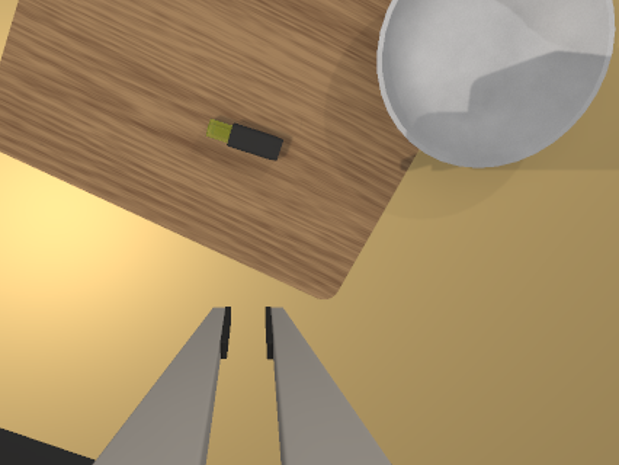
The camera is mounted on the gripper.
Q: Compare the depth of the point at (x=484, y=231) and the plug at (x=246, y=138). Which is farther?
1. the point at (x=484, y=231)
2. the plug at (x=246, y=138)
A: 1. the point at (x=484, y=231)
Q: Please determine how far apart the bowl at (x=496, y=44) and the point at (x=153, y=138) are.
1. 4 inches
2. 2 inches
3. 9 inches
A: 3. 9 inches
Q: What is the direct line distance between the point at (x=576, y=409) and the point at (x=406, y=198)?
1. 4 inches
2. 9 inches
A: 2. 9 inches
